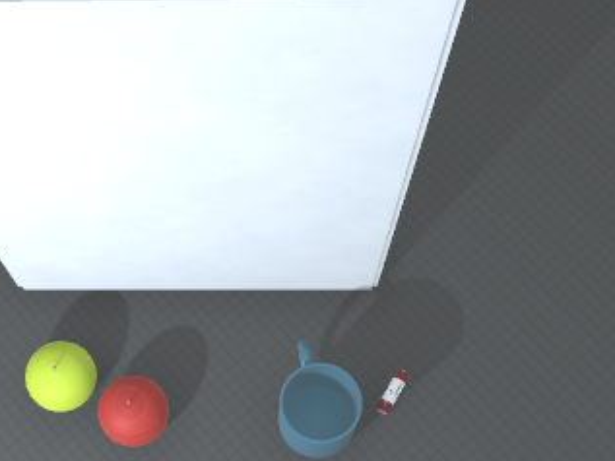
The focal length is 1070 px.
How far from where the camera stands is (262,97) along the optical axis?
79.7 centimetres

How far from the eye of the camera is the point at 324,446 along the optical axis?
1.078 metres

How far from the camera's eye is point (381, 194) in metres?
0.967

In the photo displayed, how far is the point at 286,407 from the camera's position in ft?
3.789

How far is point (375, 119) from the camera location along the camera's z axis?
0.833m

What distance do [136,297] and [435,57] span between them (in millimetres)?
563

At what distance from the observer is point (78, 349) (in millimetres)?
1118

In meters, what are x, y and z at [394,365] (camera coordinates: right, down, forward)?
(0.096, 0.149, 1.182)

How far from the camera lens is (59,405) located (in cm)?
110.0

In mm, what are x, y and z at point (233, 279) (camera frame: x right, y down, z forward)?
(-81, 55, 1176)

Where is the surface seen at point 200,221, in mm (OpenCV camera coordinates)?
(-102, -8, 1018)

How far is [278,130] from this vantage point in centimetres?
84.6

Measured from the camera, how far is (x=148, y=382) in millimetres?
1107
